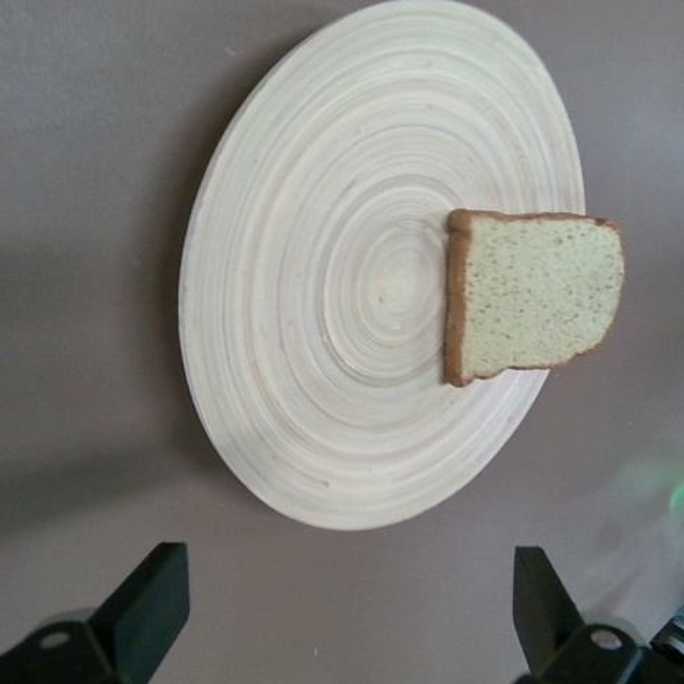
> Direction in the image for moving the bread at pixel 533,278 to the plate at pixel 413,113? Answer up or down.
Up
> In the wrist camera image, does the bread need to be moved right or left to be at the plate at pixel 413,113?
Left
